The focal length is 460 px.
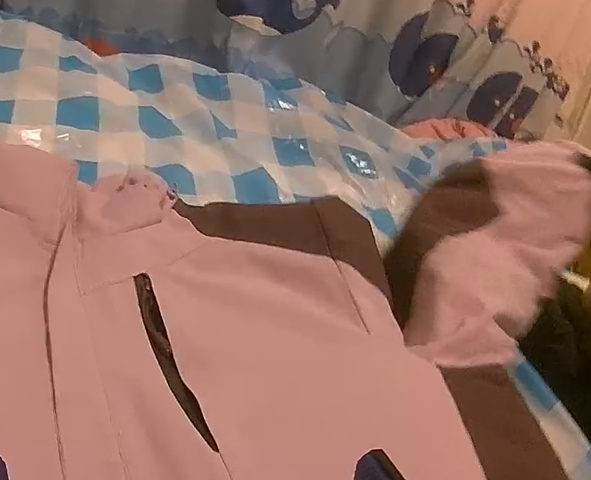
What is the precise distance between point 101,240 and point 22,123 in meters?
0.274

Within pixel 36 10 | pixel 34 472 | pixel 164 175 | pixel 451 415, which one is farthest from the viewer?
pixel 36 10

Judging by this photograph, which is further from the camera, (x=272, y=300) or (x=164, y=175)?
(x=164, y=175)

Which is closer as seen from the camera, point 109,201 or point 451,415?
point 451,415

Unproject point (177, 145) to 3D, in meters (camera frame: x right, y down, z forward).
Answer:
(-0.141, -0.121, 0.556)

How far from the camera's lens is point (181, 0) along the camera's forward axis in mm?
857

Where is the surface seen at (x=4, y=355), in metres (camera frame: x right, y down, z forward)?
(-0.141, 0.053, 0.187)

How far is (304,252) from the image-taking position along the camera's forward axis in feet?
1.239

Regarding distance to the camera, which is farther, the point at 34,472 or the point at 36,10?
the point at 36,10

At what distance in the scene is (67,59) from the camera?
0.571 m

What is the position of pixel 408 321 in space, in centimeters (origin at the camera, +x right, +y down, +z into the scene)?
(9.0, 5.9, 35.2)

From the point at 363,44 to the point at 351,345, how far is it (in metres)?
0.911

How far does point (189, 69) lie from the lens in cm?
67.4

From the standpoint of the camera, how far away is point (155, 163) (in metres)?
0.513

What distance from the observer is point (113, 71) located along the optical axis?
0.605 m

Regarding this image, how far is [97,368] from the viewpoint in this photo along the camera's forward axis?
209 mm

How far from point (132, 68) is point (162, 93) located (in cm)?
7.4

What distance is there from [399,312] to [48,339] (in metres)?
0.262

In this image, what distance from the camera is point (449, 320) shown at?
1.097ft

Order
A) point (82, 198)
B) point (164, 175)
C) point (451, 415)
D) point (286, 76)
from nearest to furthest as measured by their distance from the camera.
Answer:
point (451, 415) < point (82, 198) < point (164, 175) < point (286, 76)

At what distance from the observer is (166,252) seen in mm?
334

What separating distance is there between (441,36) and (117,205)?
3.459ft

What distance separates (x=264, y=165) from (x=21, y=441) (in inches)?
19.79
